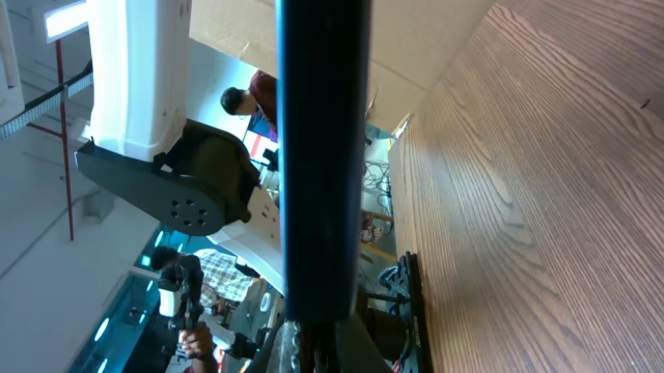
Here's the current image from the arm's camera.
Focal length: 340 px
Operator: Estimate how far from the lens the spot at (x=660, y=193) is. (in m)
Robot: Its depth is about 0.279 meters.
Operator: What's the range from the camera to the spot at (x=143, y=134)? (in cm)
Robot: Its depth is about 30.7 centimeters.
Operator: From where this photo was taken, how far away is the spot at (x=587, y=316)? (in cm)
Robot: Approximately 29.3 centimeters.
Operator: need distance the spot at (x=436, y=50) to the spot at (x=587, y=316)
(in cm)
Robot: My estimate is 61.3 centimeters.
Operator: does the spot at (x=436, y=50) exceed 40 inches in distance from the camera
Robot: No.
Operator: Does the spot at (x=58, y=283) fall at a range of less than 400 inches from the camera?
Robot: Yes.
